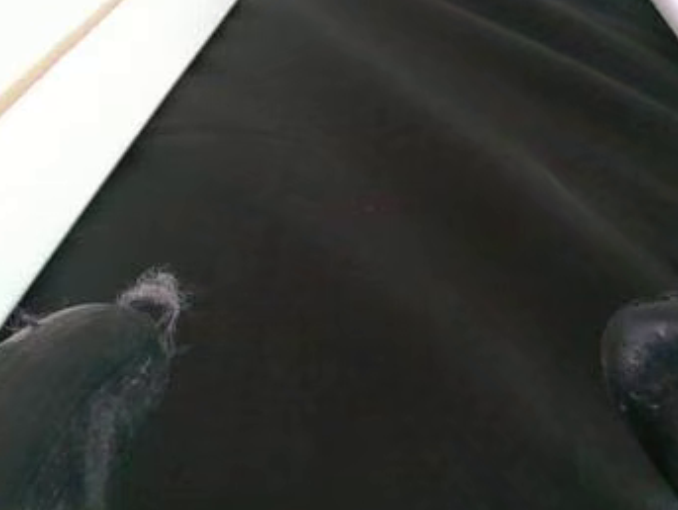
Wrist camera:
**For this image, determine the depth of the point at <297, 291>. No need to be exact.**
around 18 cm

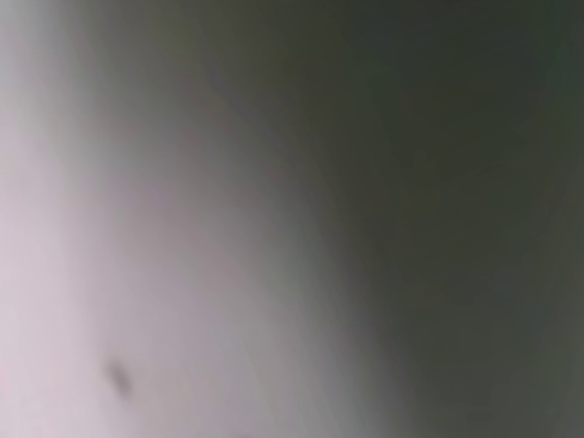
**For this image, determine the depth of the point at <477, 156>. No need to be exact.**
around 5 cm

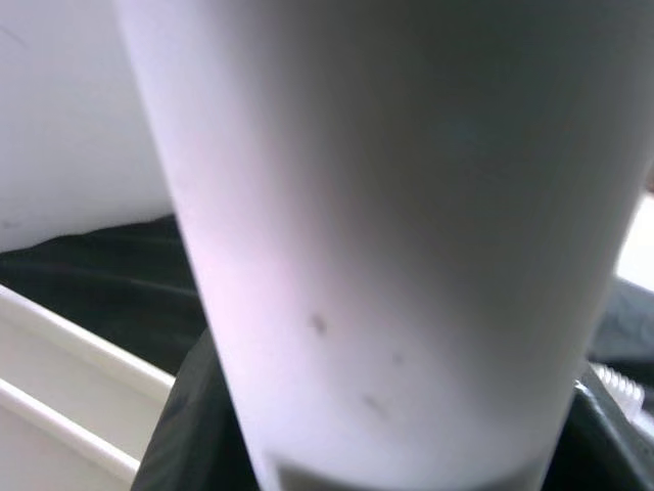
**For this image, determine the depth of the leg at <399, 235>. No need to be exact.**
around 4 cm

